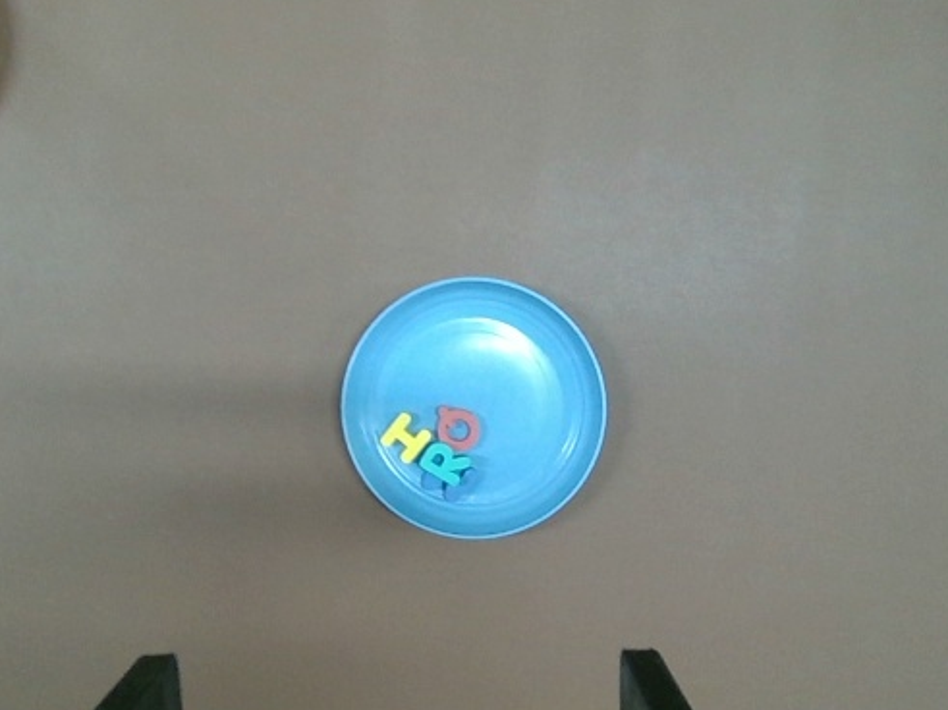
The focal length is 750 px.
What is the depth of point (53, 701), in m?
0.630
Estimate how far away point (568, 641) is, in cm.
59.6
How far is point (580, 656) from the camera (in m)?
0.596
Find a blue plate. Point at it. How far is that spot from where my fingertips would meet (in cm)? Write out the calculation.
Where the fingertips would meet: pixel (403, 662), depth ≈ 16.4 cm
Blue plate: pixel (475, 392), depth ≈ 57.5 cm
Forward = object depth - fingertip depth = 57.5 - 16.4 = 41.1 cm
Right of the fingertips ≈ 2.9 cm
Down from the fingertips ≈ -5.8 cm
Distance = sqrt(forward^2 + right^2 + down^2) = sqrt(41.1^2 + 2.9^2 + (-5.8)^2) = 41.6 cm
